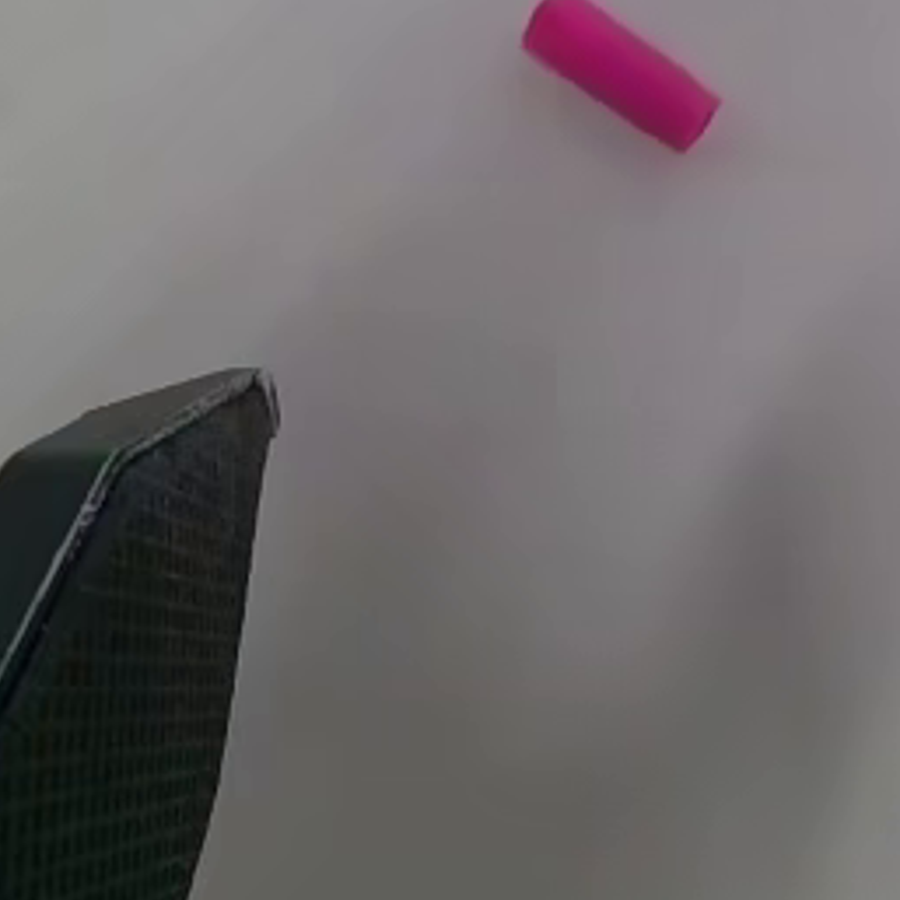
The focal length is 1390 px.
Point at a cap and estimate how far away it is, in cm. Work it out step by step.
Location: (621, 68)
Opposite edges: (533, 8), (707, 127)
Apparent span = sqrt((707 - 533)^2 + (127 - 8)^2) = 211 px
True span ≈ 3.2 cm
Depth = focal length * true span / apparent span = 1390 * 3.2 / 211 = 21.1 cm
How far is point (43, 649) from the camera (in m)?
0.064
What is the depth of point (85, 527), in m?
0.069
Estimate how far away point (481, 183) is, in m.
0.218
